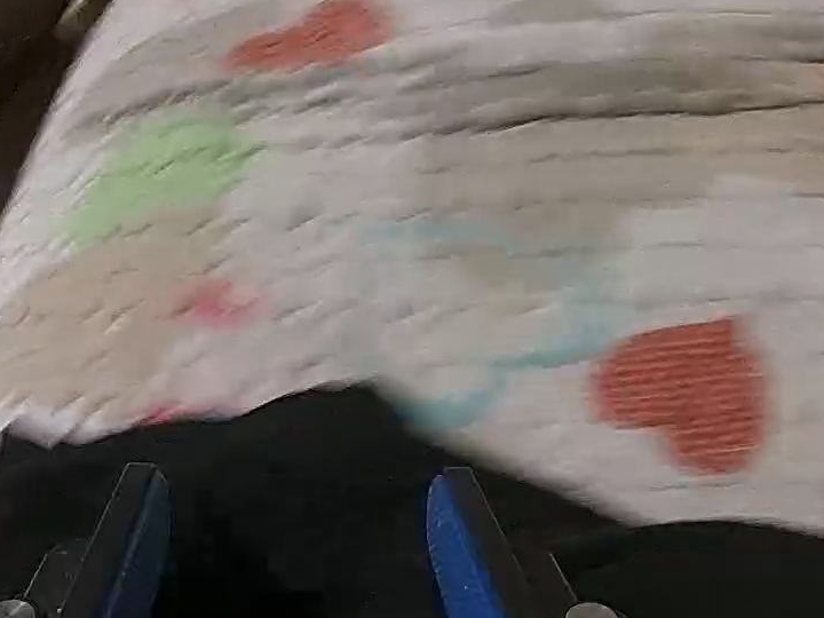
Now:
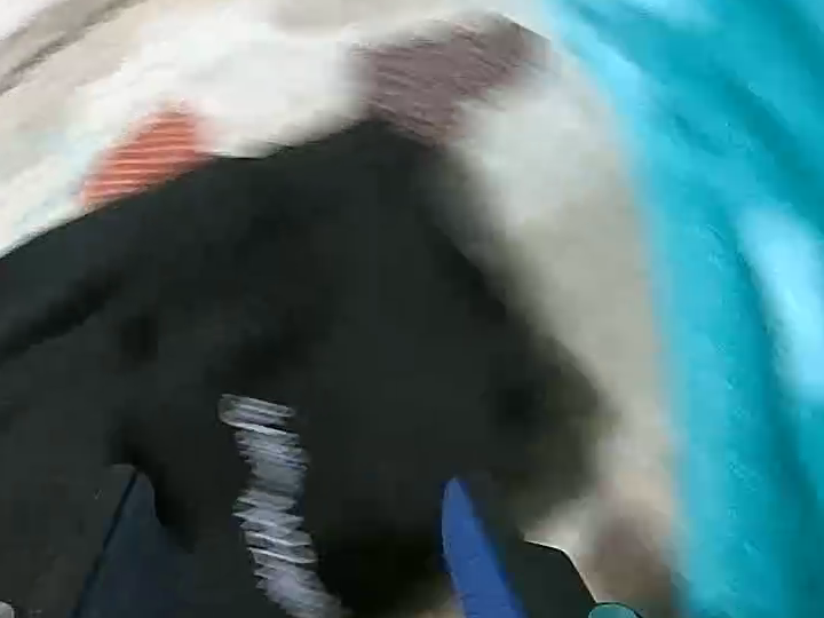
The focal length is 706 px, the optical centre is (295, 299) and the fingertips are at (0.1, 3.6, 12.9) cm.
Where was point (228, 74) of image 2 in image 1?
[808, 326]
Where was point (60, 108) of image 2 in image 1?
[581, 221]
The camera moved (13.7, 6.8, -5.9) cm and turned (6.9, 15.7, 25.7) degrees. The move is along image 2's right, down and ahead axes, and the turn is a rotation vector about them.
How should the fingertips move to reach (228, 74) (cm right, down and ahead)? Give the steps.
Same point in image 1: (808, 326)
Lens distortion: too large to triangulate
Depth by eye ≈ 29.1 cm
Right of the camera ≈ -2.9 cm
Down from the camera ≈ -9.6 cm
Offset = (right, down, depth) - fingertips = (-2.9, -9.6, 29.1) - (0.1, 3.6, 12.9) = (-3.0, -13.2, 16.2) cm
Would closing now pinch that exact spot? no
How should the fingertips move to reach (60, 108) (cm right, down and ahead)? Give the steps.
Same point in image 1: (581, 221)
Lens distortion: too large to triangulate
Depth by eye ≈ 32.8 cm
Right of the camera ≈ -11.7 cm
Down from the camera ≈ -9.5 cm
Offset = (right, down, depth) - fingertips = (-11.7, -9.5, 32.8) - (0.1, 3.6, 12.9) = (-11.8, -13.1, 19.9) cm
Would closing now pinch that exact spot? no
